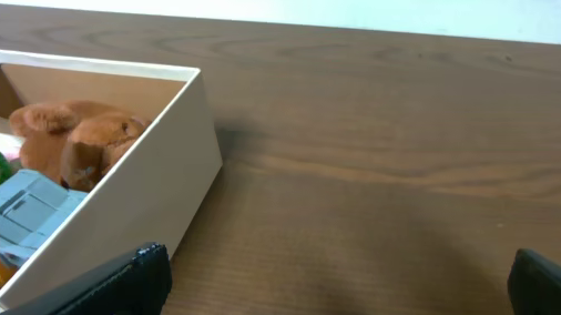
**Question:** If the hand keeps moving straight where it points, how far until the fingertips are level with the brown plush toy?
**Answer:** 15 centimetres

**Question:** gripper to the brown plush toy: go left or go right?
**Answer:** Left

